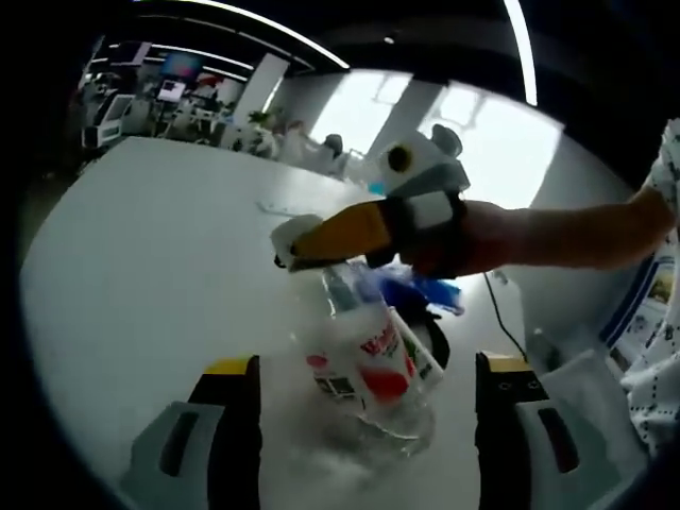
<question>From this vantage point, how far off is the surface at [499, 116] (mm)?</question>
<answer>1965 millimeters</answer>
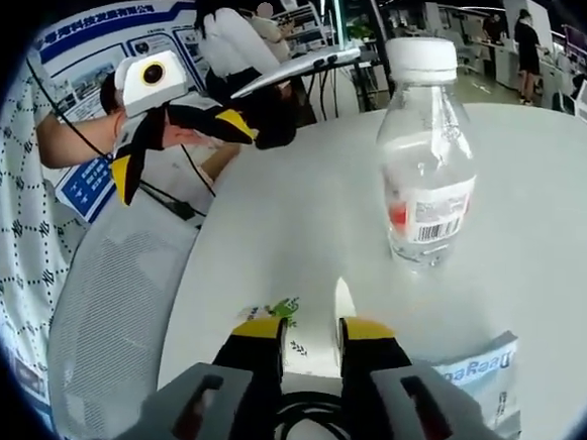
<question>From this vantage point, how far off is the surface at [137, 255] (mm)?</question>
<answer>255 millimeters</answer>
